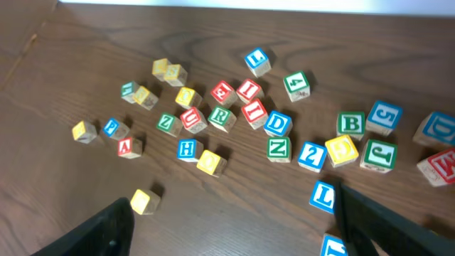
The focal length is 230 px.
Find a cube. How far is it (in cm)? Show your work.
Position in the image: (343, 153)
Edges: (328, 155), (354, 145)
Apparent span = √((354 - 328)² + (155 - 145)²) = 28 px
Real span ≈ 3.2 cm
Distance = focal length × real span / apparent span = 230 × 3.2 / 28 = 26.3 cm
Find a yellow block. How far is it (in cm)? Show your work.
Position in the image: (209, 160)
Edges: (204, 171), (213, 153)
Apparent span = √((213 - 204)² + (171 - 153)²) = 20 px
Real span ≈ 3.0 cm
Distance = focal length × real span / apparent span = 230 × 3.0 / 20 = 34.5 cm
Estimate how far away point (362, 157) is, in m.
0.28
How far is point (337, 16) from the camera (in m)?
0.38
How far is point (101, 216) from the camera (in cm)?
7.6
